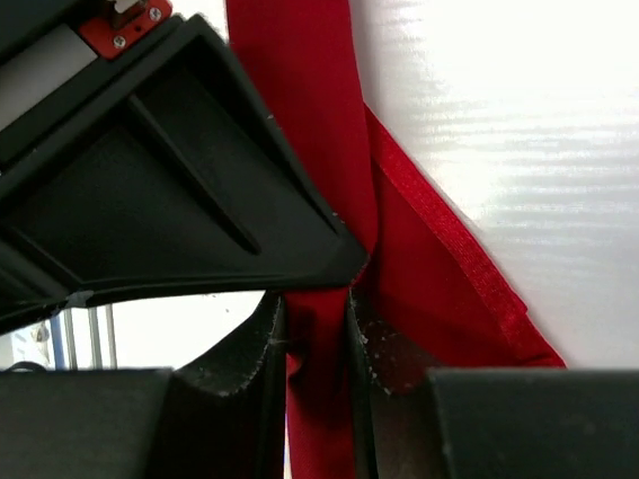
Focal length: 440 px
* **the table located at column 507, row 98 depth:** 11.7 centimetres
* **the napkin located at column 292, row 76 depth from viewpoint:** 13.2 centimetres
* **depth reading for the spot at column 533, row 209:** 11.8 centimetres
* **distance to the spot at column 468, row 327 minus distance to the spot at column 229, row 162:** 2.1 centimetres
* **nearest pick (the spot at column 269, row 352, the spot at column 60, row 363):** The spot at column 269, row 352
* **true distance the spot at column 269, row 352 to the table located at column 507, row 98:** 9.0 centimetres
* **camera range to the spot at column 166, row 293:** 10.3 centimetres
